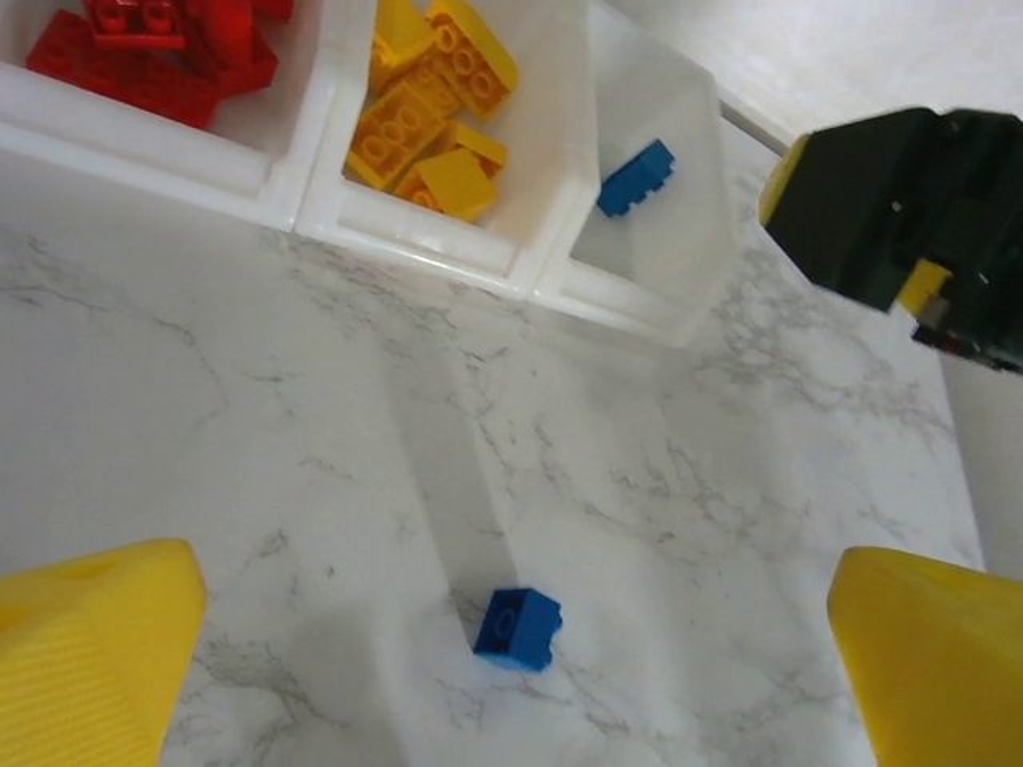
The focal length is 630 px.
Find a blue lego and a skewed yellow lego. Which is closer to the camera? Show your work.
Blue lego: pixel (641, 176), depth ≈ 40.2 cm
Skewed yellow lego: pixel (449, 182), depth ≈ 32.1 cm
Comparison: 32.1 < 40.2
Closer: skewed yellow lego
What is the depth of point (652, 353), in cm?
41.8
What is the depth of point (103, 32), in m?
0.242
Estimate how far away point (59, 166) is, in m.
0.254
